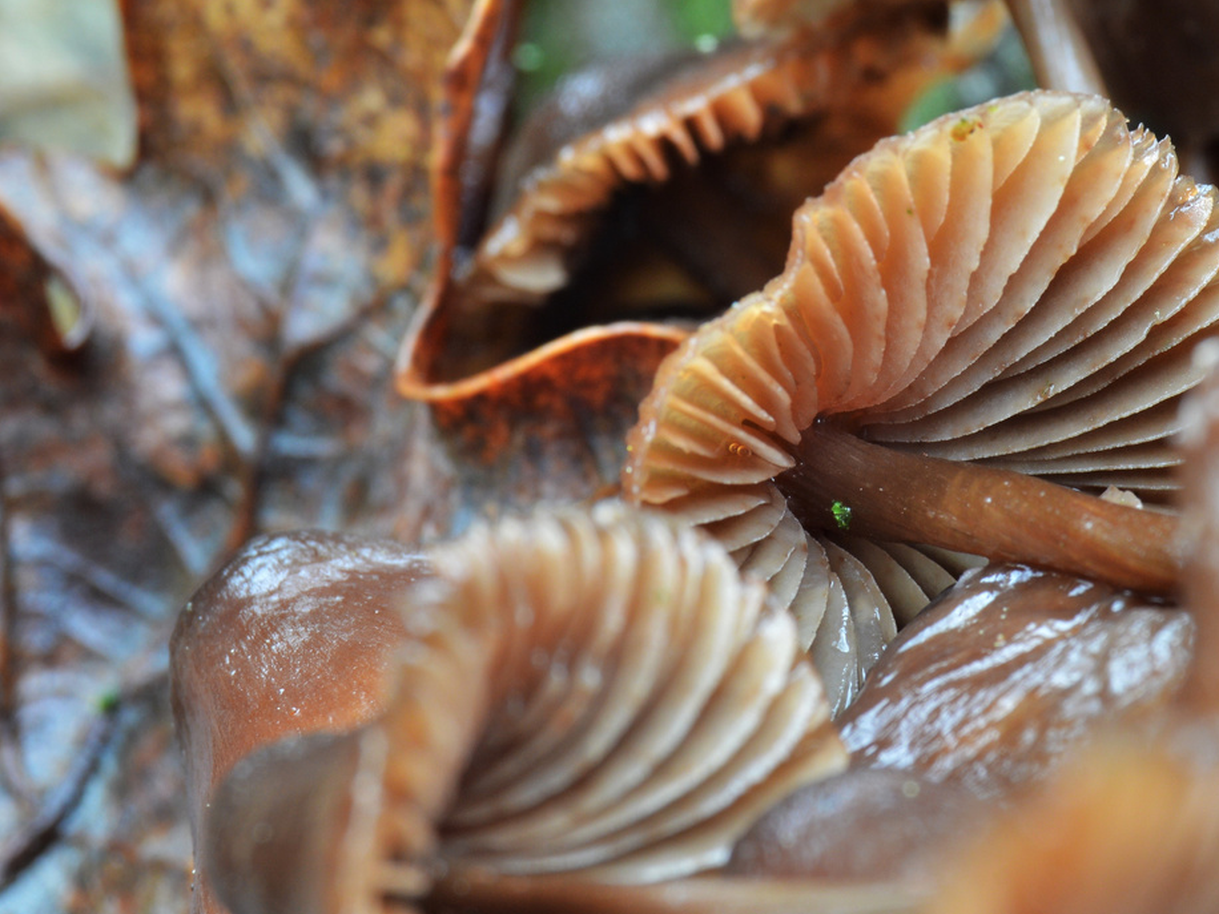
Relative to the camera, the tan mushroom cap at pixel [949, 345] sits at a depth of 12.8 centimeters.
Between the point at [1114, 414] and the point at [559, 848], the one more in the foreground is the point at [559, 848].
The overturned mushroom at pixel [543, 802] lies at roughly 10.1 centimeters from the camera.
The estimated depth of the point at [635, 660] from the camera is 10.1 centimeters.
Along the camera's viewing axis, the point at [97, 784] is 14.6 centimeters out.
